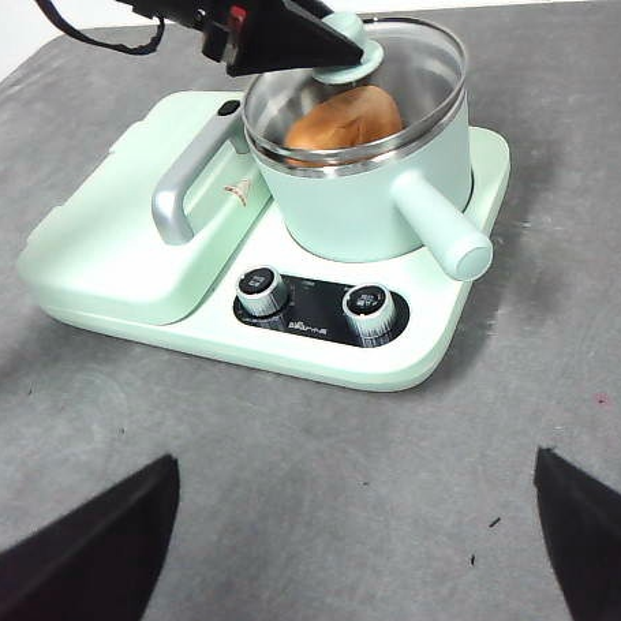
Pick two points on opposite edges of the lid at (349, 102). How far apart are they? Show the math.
Real size ≈ 15.4 cm
Opposite edges: (257, 150), (461, 46)
Apparent size = √((461 - 257)² + (150 - 46)²) = 229 px
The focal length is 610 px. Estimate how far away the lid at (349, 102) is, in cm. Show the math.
Distance from the camera = focal length · real size / apparent size = 610 · 15.4 / 229 = 41.0 cm
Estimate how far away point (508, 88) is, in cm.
63.6
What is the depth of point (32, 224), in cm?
68.6
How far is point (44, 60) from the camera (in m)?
0.97
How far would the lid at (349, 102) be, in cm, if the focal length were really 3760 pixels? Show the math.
Distance from the camera = focal length · real size / apparent size = 3760 · 15.4 / 229 = 252.9 cm
